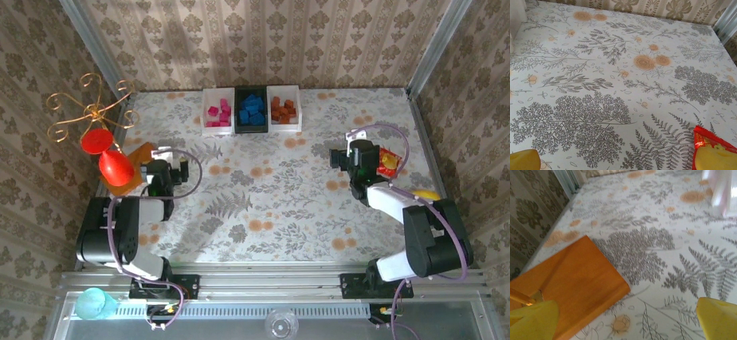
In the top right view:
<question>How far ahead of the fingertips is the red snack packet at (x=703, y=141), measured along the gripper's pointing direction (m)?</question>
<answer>0.088</answer>
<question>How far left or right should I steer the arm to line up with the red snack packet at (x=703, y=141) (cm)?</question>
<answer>11.2 to the right</answer>
